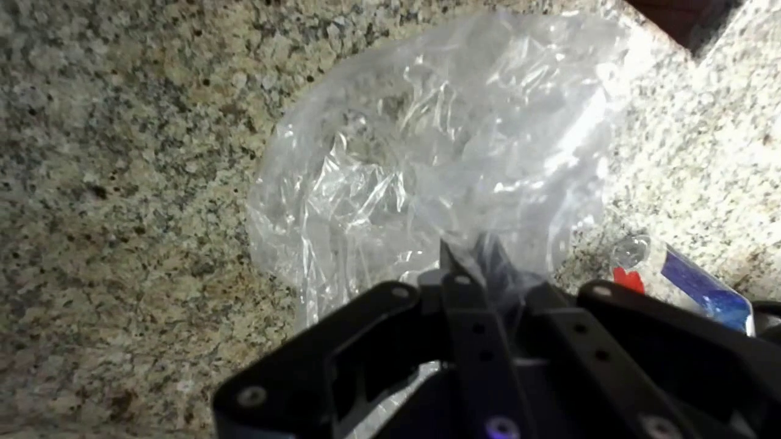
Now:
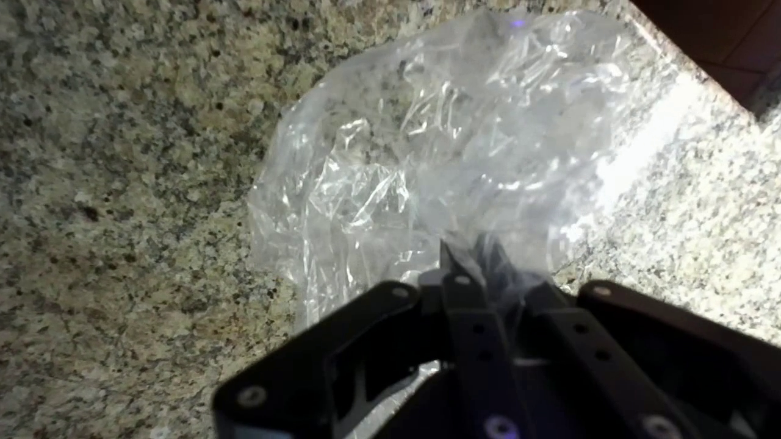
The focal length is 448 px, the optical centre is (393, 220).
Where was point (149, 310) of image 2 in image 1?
[162, 276]
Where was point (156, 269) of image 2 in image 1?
[165, 238]
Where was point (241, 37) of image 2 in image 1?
[220, 16]
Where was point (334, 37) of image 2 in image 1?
[304, 9]
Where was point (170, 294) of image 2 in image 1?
[180, 260]
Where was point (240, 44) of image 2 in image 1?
[219, 23]
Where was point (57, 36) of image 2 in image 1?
[50, 28]
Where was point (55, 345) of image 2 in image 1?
[80, 316]
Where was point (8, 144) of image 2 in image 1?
[16, 133]
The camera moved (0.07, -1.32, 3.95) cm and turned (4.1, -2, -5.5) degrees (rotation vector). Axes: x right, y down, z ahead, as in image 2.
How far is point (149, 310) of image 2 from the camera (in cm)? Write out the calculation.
Same point in image 1: (162, 276)
Lens distortion: small
Corrected for the turn = (162, 276) rotated by (-4.1, 2, 5.5) degrees = (174, 286)
Disparity in x = 174 - 149 = 25 px
Pixels from centre = 174 - 393 = -219 px
Depth = (focal length · move right - pixels from centre · move ahead) / disparity = (448 · 0.07 - (-219) · 3.95) / 25 = (31.36 - (-865.05)) / 25 = 896.41 / 25 = 35.9 cm
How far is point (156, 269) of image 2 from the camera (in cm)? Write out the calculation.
Same point in image 1: (165, 238)
Lens distortion: small
Corrected for the turn = (165, 238) rotated by (-4.1, 2, 5.5) degrees = (181, 249)
Disparity in x = 181 - 156 = 25 px
Pixels from centre = 181 - 393 = -212 px
Depth = (focal length · move right - pixels from centre · move ahead) / disparity = (448 · 0.07 - (-212) · 3.95) / 25 = (31.36 - (-837.4)) / 25 = 868.76 / 25 = 34.8 cm
